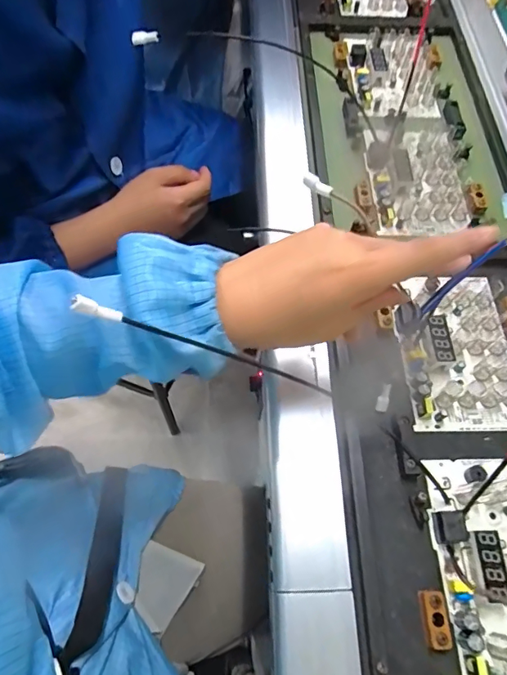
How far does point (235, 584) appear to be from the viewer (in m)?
0.525

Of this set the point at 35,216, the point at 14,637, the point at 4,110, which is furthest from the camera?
the point at 35,216

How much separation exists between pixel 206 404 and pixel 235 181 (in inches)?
23.37

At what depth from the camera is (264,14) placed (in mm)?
569

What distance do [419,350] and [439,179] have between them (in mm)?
190

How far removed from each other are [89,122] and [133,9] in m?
0.126

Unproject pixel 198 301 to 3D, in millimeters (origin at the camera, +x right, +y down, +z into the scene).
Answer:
(-30, -20, 252)

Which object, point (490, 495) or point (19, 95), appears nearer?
point (490, 495)

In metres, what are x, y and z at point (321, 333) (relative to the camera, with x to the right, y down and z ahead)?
(0.039, -0.003, 0.263)

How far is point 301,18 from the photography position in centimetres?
55.8

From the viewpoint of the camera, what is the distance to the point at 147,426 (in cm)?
111.9

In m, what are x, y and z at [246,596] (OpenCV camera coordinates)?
(-0.008, 0.297, 0.527)

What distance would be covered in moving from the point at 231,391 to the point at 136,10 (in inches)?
32.06

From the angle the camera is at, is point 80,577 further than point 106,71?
No

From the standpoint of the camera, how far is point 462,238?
23.9 centimetres

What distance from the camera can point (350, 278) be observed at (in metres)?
0.238

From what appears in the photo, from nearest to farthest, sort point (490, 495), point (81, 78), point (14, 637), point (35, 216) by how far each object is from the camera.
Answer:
1. point (14, 637)
2. point (490, 495)
3. point (81, 78)
4. point (35, 216)

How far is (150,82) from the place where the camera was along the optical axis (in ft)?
2.571

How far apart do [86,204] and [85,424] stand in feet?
2.236

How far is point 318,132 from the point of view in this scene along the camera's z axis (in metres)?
0.478

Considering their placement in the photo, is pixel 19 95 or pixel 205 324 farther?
pixel 19 95

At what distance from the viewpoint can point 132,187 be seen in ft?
1.832

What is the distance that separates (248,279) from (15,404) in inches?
6.98
